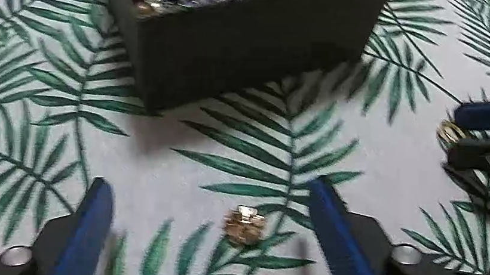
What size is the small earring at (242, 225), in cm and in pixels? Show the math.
Real span ~ 1.5 cm
Edges: (224, 222), (263, 230)
Span in the image = sqrt((263 - 224)**2 + (230 - 222)**2) = 40 px
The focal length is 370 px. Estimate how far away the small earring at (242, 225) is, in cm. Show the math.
Depth = focal length * real span / span in the image = 370 * 1.5 / 40 = 13.9 cm
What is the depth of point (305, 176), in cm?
15.0
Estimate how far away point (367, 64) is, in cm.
19.7
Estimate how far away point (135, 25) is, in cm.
12.8
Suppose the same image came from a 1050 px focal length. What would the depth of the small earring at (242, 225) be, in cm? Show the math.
Depth = focal length * real span / span in the image = 1050 * 1.5 / 40 = 39.4 cm
